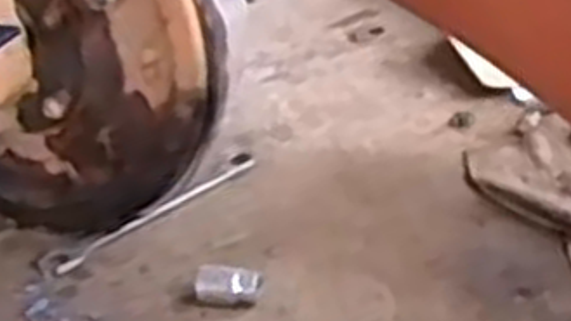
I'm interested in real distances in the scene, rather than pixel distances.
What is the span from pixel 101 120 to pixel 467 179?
0.888ft

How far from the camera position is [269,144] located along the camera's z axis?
97.0 cm

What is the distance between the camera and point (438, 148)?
95.9 cm

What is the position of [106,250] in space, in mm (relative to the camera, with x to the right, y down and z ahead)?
(-124, 63, 862)

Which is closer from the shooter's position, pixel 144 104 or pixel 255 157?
pixel 144 104

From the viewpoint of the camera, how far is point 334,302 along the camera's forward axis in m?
0.795

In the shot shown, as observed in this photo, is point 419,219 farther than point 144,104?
Yes

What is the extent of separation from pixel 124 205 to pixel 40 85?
3.99 inches

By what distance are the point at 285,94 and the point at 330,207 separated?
0.176 m

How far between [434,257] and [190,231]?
175 mm

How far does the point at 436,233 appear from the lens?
2.813 ft

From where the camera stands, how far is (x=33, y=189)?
882 mm

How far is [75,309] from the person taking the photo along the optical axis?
807mm

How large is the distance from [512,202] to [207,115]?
0.235 metres

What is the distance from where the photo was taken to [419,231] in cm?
85.9

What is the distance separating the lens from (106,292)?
0.821m

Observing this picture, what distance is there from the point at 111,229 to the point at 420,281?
0.731ft

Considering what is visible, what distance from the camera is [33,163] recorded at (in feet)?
2.912

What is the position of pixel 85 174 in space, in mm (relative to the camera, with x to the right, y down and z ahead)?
(-136, 9, 849)

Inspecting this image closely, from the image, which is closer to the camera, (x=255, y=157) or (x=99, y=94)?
(x=99, y=94)

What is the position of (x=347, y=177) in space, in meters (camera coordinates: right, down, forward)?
(0.047, 0.013, 0.932)
